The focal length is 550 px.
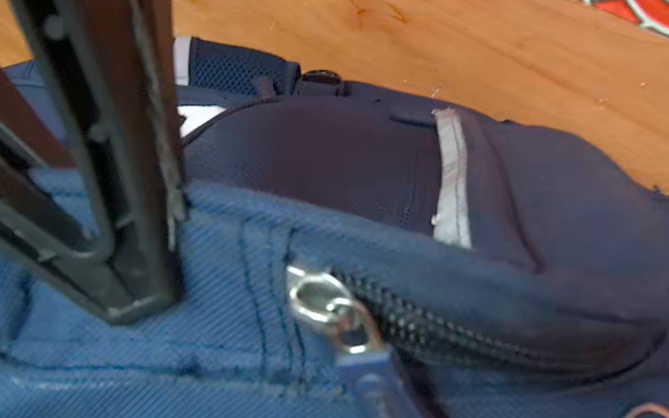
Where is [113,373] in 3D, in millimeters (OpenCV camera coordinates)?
(-41, 29, 105)

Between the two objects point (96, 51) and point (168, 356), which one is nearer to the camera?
point (96, 51)

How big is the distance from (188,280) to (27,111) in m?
0.046

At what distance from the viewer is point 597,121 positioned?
39.9 centimetres

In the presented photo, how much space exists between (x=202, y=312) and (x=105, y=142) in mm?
33

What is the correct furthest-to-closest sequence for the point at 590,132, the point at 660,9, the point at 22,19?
the point at 660,9 → the point at 590,132 → the point at 22,19

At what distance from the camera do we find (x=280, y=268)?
9.3 centimetres

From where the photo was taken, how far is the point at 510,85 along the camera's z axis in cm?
42.8

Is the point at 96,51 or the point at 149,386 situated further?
the point at 149,386

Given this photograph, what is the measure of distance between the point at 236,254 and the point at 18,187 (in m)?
0.038

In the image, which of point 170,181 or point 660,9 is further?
point 660,9

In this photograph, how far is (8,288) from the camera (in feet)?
0.346

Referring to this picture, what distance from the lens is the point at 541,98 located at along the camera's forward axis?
41.6 cm

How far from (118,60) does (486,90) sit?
1.258 feet

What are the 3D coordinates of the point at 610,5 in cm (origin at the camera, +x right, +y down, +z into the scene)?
(27.1, -18.8, 51.7)

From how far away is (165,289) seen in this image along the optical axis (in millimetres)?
95

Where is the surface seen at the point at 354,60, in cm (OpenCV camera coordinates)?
(1.7, -11.7, 45.1)

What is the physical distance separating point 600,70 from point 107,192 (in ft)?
1.468

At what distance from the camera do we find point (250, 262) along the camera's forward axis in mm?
94

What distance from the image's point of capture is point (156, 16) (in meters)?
0.088

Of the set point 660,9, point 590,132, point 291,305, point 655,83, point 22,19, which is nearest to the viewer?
point 22,19

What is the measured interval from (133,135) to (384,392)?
56mm

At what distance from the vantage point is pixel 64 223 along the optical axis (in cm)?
9.5
